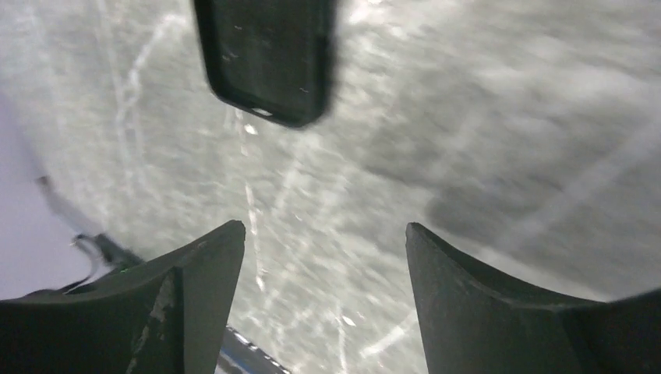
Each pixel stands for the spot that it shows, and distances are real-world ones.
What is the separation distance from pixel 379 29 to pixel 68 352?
0.129 meters

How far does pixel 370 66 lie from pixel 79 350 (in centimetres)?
12.5

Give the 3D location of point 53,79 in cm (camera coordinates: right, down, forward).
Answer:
(-29.3, -11.0, 34.6)

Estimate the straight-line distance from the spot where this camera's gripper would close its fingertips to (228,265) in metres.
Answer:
0.043

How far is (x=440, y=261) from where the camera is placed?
9.7 cm

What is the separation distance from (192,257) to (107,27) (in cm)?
23.0

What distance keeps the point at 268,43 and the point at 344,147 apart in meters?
0.061

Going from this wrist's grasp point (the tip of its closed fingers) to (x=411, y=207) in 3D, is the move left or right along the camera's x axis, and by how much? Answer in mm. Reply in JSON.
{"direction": "right", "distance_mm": 41}

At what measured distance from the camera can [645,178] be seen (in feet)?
0.336

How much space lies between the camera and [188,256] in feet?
0.323

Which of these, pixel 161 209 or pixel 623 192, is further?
pixel 161 209

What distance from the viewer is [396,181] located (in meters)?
0.156

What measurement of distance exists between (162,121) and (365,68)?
0.184 metres

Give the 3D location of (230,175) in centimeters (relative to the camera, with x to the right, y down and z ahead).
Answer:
(-7.3, -0.7, 23.4)

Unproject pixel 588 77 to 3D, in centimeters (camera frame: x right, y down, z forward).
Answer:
(7.5, -3.2, 9.9)

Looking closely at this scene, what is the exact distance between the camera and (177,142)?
256 mm

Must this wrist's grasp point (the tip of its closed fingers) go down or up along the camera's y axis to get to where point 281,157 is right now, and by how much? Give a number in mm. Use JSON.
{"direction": "up", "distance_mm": 35}

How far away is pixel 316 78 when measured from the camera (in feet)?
0.494

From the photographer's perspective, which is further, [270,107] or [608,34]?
[270,107]

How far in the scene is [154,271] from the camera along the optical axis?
3.43 inches

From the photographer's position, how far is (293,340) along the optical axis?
29.5cm

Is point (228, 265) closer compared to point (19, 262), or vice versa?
point (228, 265)

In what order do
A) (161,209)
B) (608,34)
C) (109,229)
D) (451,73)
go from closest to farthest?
(608,34), (451,73), (161,209), (109,229)

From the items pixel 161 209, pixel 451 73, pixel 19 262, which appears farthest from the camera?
pixel 19 262

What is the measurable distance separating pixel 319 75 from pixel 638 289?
14.6 centimetres

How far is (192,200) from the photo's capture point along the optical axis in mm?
286

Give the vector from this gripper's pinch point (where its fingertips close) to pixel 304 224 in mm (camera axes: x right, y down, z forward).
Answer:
(-14, 6, 62)
